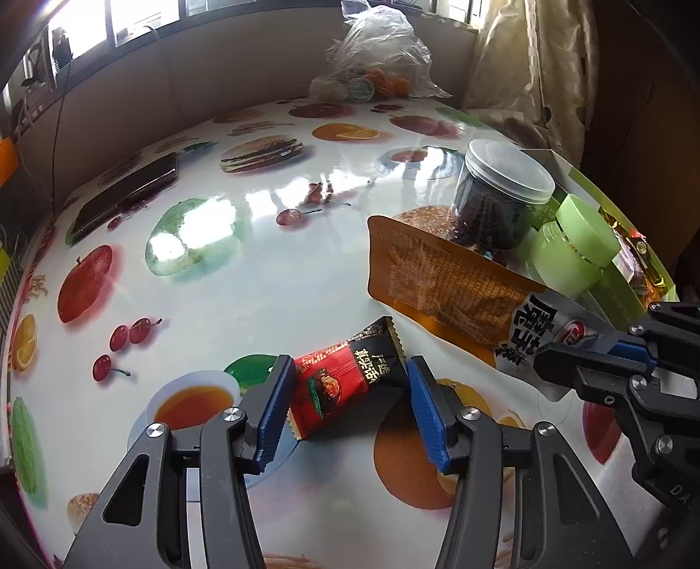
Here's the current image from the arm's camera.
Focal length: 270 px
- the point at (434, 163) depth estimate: 24.6 cm
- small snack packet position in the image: (350, 377)
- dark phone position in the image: (127, 197)
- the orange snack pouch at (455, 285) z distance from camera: 10.9 cm
